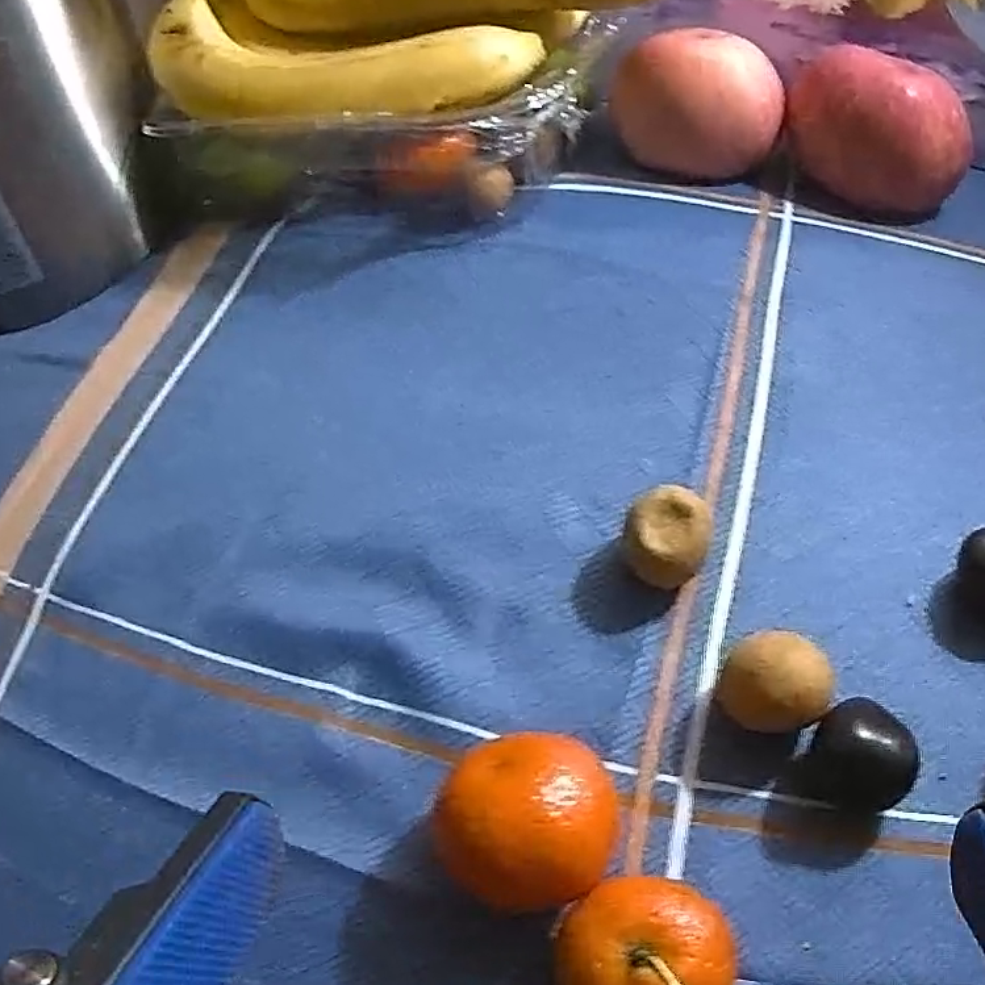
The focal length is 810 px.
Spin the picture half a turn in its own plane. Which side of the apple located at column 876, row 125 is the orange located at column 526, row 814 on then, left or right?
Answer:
right
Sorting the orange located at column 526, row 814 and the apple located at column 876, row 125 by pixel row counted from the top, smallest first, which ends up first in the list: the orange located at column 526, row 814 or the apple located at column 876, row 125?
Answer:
the apple
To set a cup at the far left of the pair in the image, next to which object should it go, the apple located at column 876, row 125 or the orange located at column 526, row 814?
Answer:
the orange
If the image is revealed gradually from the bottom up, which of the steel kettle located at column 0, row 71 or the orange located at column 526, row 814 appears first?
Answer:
the orange
